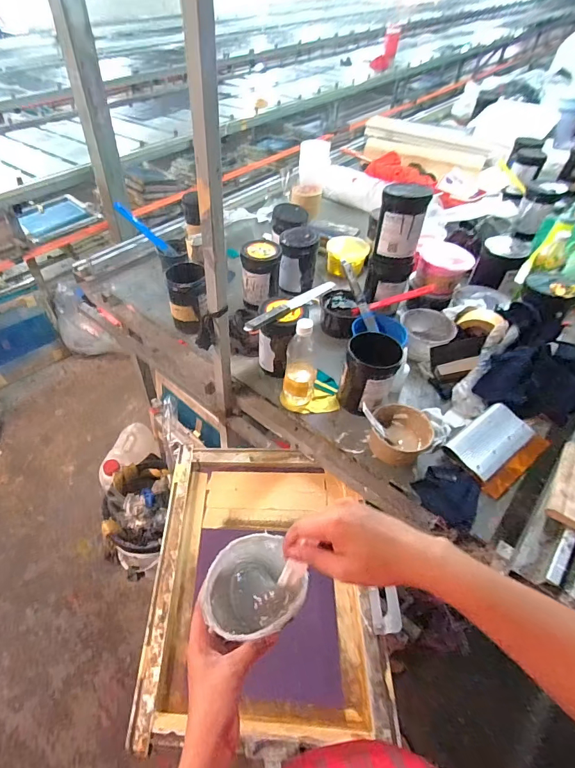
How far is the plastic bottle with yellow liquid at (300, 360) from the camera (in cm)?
83.8
